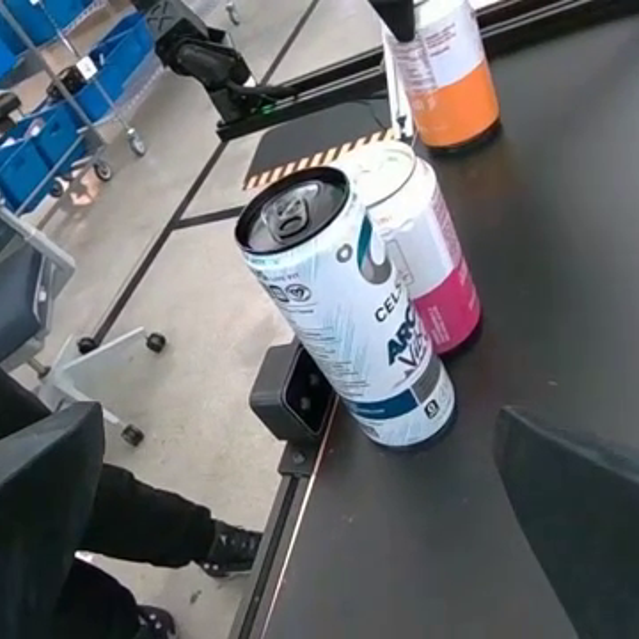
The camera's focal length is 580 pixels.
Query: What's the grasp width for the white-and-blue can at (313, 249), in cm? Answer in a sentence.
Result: The width of the white-and-blue can at (313, 249) is 5.3 centimeters.
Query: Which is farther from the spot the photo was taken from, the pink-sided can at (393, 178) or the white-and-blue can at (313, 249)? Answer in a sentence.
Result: Between the pink-sided can at (393, 178) and the white-and-blue can at (313, 249), the more distant from the lens is the pink-sided can.
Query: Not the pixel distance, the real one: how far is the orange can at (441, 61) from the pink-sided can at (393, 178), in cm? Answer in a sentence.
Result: The 3D distance between the orange can at (441, 61) and the pink-sided can at (393, 178) comes to 20.8 centimeters.
